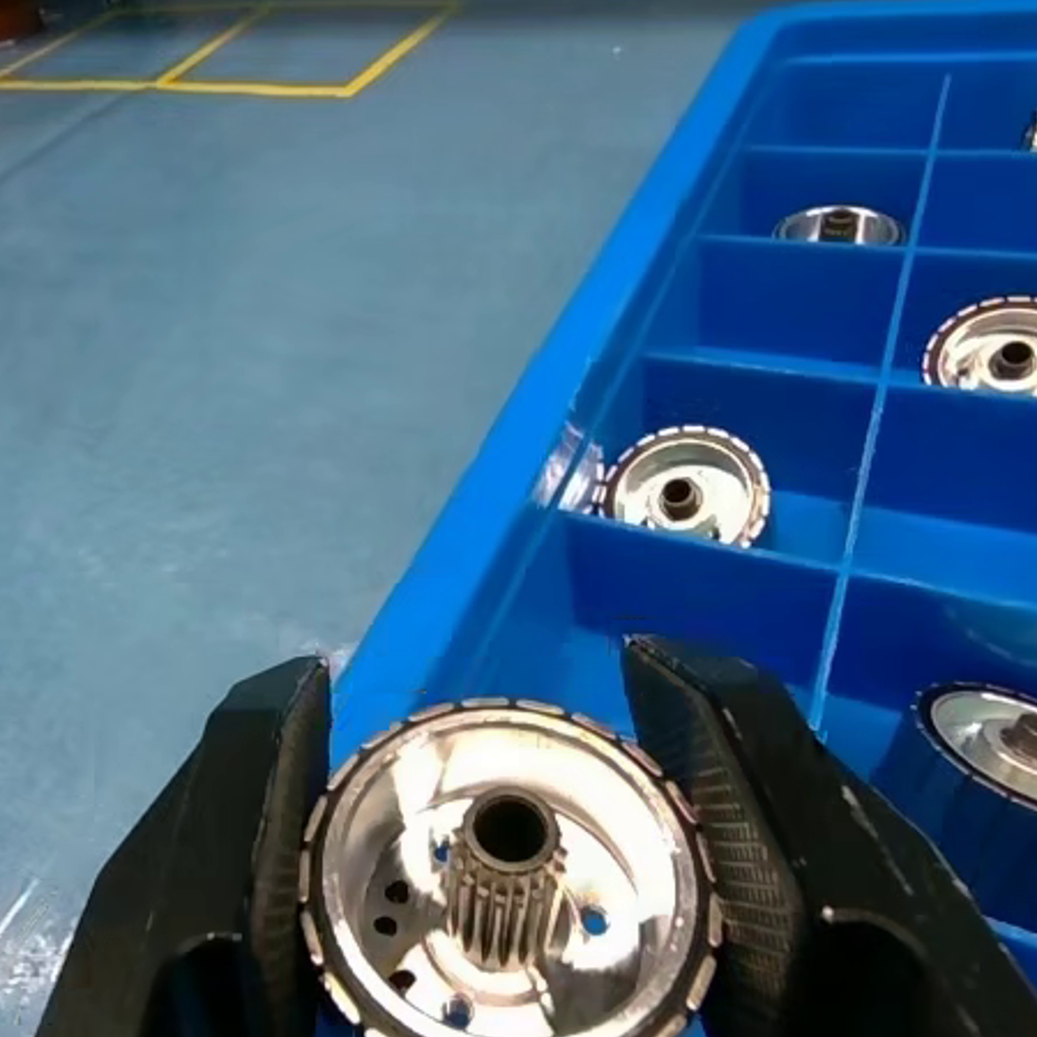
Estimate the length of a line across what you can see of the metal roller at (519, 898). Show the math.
Real size ≈ 3.6 cm
Edge pixels: (300, 898), (715, 898)
Size in the image = 715 - 300 = 415 px
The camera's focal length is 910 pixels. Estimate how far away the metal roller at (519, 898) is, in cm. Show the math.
Distance from the camera = focal length × real size / size in the image = 910 × 3.6 / 415 = 7.9 cm
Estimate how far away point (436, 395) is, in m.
0.290
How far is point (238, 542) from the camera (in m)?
0.257
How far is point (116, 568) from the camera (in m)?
0.258
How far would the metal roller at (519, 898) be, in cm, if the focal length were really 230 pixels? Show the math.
Distance from the camera = focal length × real size / size in the image = 230 × 3.6 / 415 = 2.0 cm
